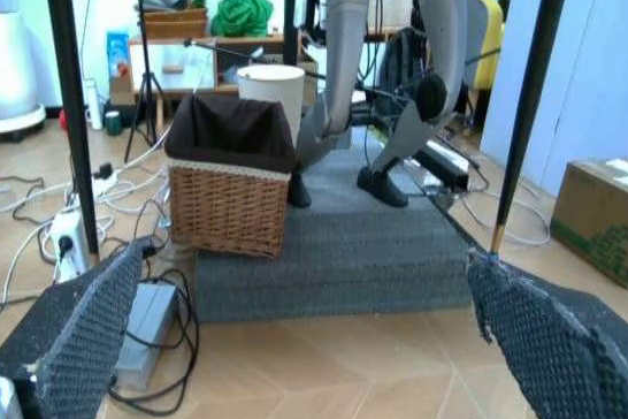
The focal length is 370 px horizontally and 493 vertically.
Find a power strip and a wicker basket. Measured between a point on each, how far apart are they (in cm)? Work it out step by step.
Power strip: pixel (154, 304), depth: about 98.8 cm
Wicker basket: pixel (228, 207), depth: about 95.7 cm
Offset in the image plane: about 27.5 cm
Depth offset = 98.8 - 95.7 = 3.1 cm
Distance = sqrt(offset in the image plane^2 + depth offset^2) = sqrt(27.5^2 + 3.1^2) = 27.7 cm
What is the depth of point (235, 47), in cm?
217.2
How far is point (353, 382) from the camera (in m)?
0.861
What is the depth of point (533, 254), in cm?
124.4
